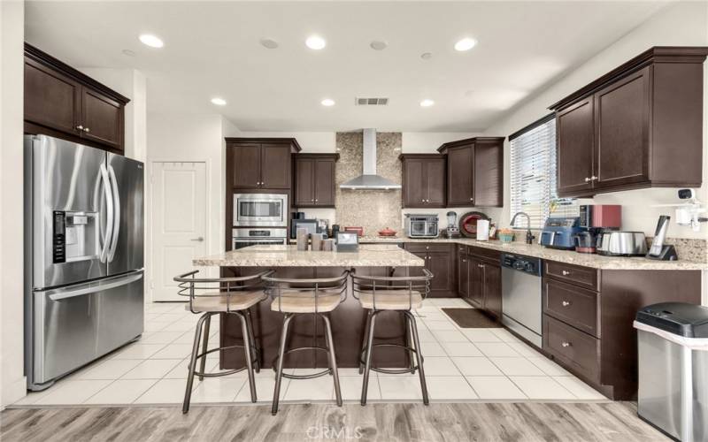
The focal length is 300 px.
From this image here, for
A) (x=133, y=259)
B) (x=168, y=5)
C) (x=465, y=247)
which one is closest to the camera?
(x=168, y=5)

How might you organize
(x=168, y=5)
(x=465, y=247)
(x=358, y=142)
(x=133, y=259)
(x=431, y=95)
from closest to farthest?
(x=168, y=5)
(x=133, y=259)
(x=431, y=95)
(x=465, y=247)
(x=358, y=142)

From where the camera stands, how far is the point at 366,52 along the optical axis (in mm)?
2836

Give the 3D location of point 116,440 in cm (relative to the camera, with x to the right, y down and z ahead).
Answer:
(-133, 123, 170)

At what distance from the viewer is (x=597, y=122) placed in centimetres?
254

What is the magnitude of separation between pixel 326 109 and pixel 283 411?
3.64m

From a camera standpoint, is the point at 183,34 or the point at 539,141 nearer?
the point at 183,34

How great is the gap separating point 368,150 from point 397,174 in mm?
701

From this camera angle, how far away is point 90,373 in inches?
96.1

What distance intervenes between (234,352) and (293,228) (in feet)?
8.80

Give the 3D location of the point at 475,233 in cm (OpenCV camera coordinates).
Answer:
(207, 22, 520)

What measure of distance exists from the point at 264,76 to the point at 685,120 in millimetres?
3579

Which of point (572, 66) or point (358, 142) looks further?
point (358, 142)

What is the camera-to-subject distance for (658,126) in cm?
208

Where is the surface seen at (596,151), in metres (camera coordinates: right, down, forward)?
(2.04, -0.58, 2.56)

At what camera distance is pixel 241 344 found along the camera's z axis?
246 centimetres

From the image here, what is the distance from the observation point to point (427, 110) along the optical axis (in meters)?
4.33

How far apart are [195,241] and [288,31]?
330cm

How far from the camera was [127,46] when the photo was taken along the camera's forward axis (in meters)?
2.77

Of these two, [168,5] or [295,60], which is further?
[295,60]

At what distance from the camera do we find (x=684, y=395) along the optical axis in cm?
164

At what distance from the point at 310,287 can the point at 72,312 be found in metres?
1.81

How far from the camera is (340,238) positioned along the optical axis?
2641 millimetres
